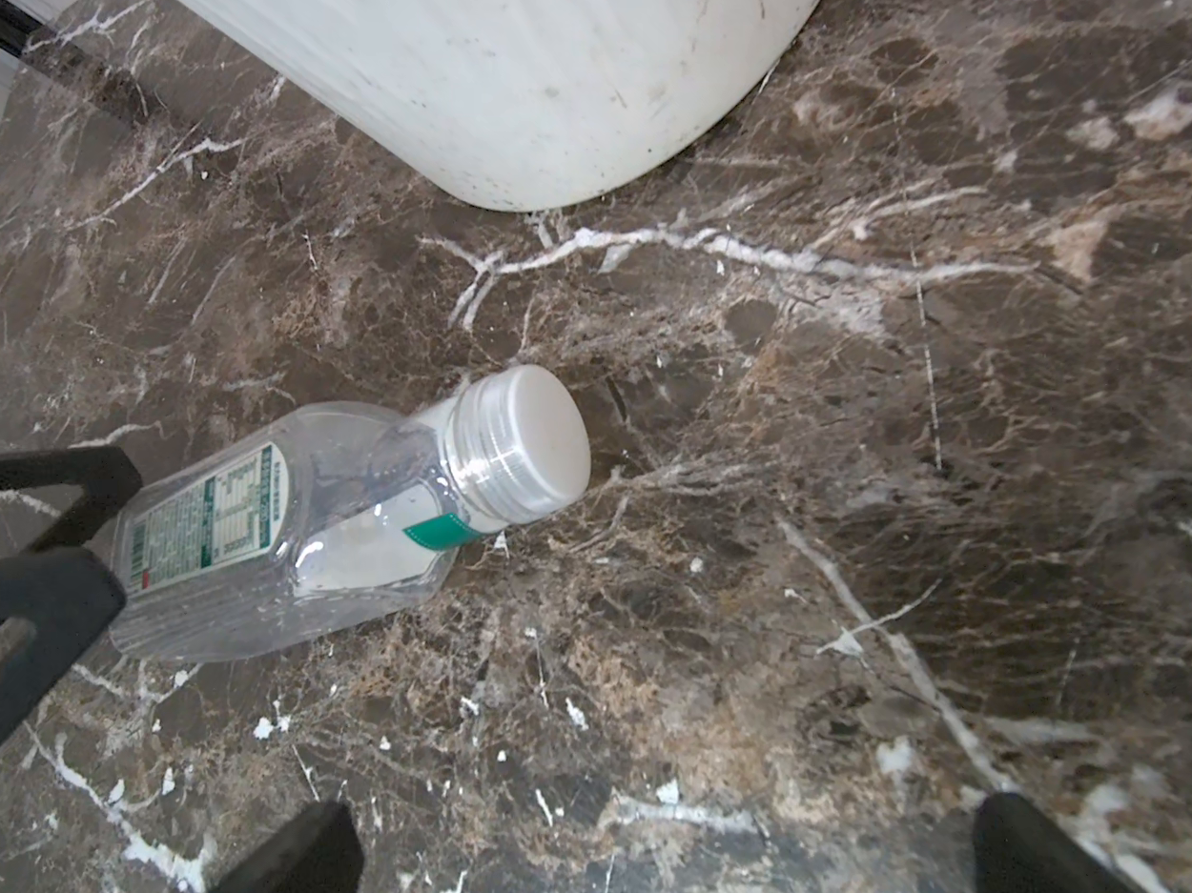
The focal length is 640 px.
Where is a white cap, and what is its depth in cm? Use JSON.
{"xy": [517, 441], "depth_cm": 16.7}
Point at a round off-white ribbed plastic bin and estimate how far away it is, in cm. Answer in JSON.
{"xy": [529, 40], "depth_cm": 16.6}
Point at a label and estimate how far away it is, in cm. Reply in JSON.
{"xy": [212, 525], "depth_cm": 19.2}
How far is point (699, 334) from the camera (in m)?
0.201
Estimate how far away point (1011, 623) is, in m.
0.148
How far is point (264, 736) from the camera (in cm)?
25.0
